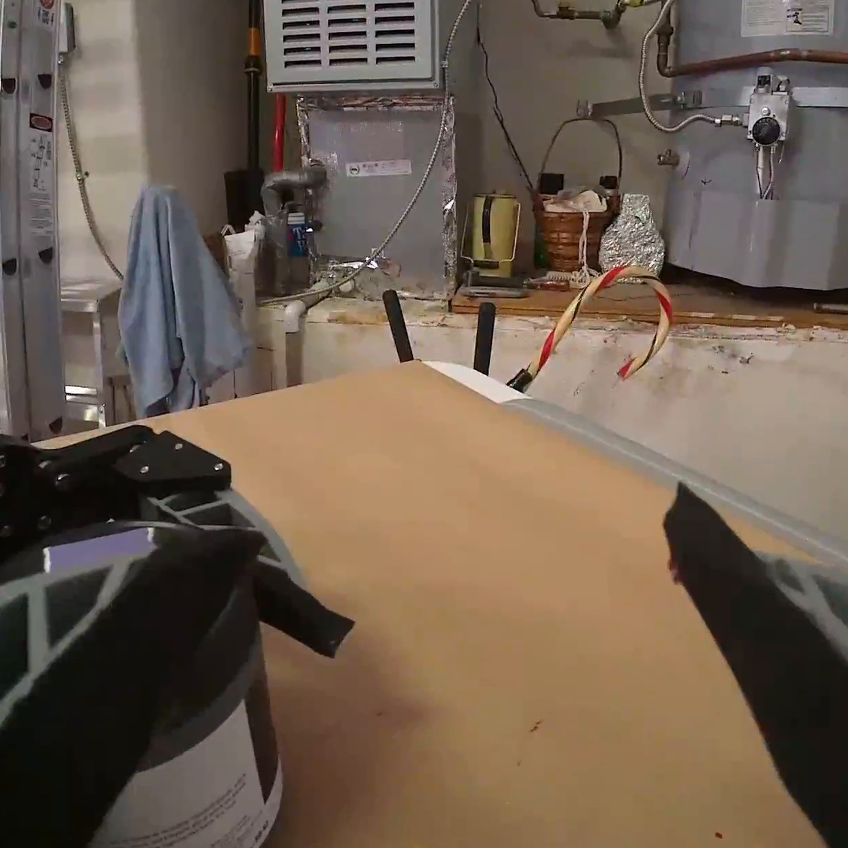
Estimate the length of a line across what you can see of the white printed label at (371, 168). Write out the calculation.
Real span ≈ 15.4 cm
Edges: (345, 169), (411, 167)
Span in the image = √((411 − 345)² + (169 − 167)²) = 66 px
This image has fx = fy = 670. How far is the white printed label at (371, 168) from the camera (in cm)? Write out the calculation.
Depth = focal length × real span ÷ span in the image = 670 × 15.4 ÷ 66 = 156.3 cm
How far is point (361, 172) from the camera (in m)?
1.509
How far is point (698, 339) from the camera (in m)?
1.327
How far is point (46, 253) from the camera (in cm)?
113.2
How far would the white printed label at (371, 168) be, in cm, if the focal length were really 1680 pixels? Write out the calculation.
Depth = focal length × real span ÷ span in the image = 1680 × 15.4 ÷ 66 = 392.0 cm
